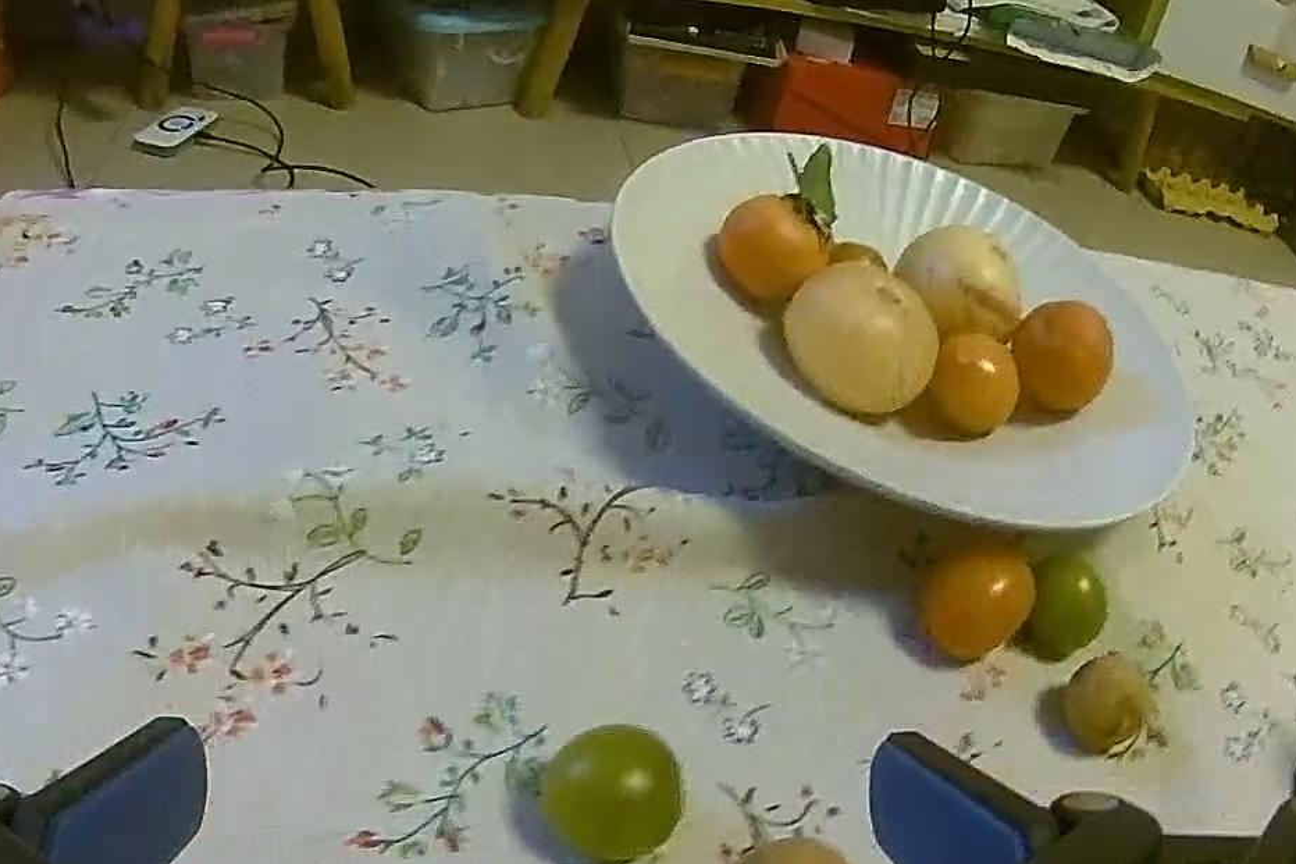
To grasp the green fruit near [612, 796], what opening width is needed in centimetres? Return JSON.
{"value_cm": 2.9}

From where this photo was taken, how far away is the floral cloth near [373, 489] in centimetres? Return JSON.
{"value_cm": 26.6}

